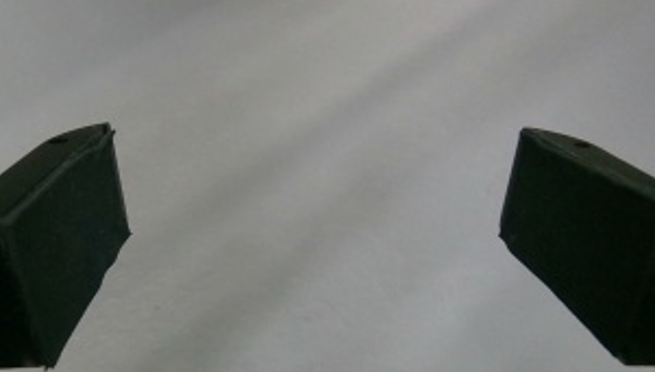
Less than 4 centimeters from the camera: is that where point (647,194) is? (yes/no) No
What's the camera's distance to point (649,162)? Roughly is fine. 19 centimeters
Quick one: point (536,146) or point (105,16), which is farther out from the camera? Point (105,16)
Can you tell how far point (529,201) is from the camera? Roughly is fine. 10 centimeters
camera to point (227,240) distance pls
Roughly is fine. 16 centimeters
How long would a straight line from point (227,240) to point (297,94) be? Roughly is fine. 7 centimeters
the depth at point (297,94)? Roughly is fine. 19 centimeters
